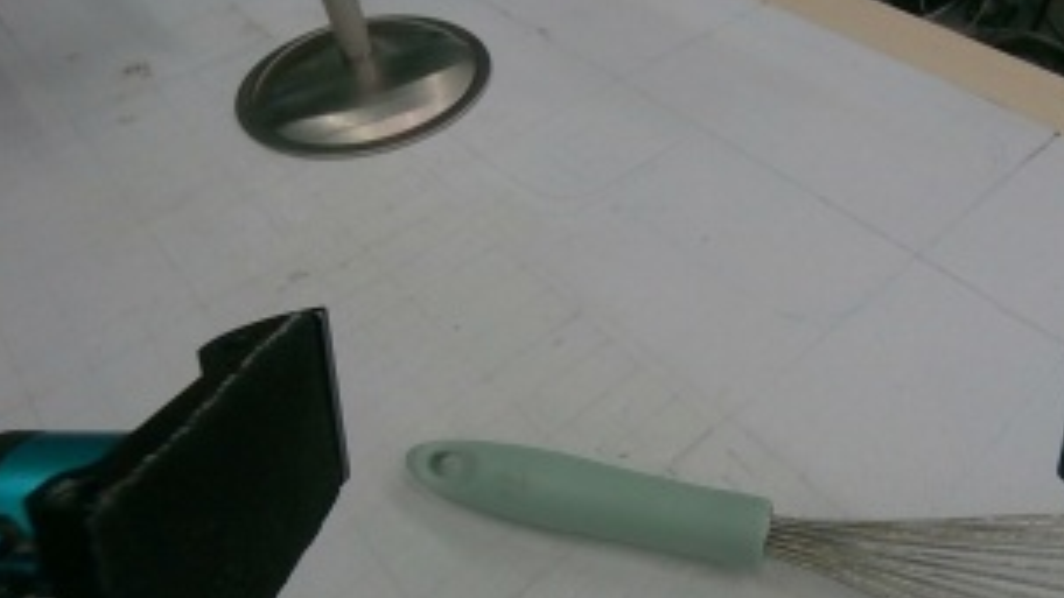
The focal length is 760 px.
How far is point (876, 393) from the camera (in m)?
0.290
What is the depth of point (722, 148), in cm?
39.3
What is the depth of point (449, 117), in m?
0.418
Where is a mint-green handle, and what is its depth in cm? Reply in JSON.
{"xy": [596, 498], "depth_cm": 24.4}
